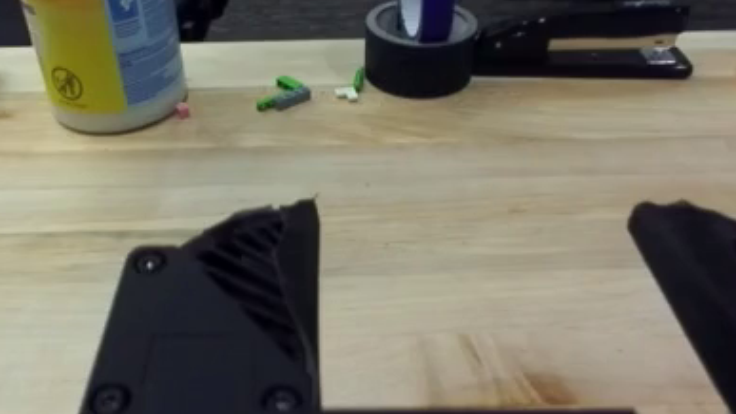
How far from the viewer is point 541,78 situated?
0.60 m

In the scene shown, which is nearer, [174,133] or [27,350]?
[27,350]

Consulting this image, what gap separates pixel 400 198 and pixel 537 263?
0.10m

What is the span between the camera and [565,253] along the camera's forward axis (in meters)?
0.44

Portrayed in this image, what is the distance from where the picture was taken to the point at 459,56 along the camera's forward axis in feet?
1.83

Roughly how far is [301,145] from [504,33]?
0.21 meters

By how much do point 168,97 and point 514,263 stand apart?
29.1 cm

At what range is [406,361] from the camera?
36.9 cm

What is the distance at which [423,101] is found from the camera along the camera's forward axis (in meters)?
0.57

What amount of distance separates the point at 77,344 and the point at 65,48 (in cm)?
21.9

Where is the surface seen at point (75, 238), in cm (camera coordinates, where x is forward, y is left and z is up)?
(43.3, 18.7, -2.0)

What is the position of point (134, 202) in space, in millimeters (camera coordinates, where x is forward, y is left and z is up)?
(461, 159, 3)

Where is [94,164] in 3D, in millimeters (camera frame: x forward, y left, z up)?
(494, 201, 31)

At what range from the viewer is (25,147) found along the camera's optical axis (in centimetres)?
50.6

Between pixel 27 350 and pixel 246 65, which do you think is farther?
pixel 246 65

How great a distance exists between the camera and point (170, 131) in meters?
0.53

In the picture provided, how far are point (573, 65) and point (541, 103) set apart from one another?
0.06 m

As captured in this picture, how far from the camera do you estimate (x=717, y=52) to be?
647 mm

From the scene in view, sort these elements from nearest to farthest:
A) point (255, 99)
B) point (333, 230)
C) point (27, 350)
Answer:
point (27, 350)
point (333, 230)
point (255, 99)

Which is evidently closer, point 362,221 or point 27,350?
point 27,350

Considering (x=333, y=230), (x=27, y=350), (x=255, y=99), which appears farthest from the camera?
(x=255, y=99)

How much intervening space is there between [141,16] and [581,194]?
0.33 metres

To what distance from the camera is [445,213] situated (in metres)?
0.46
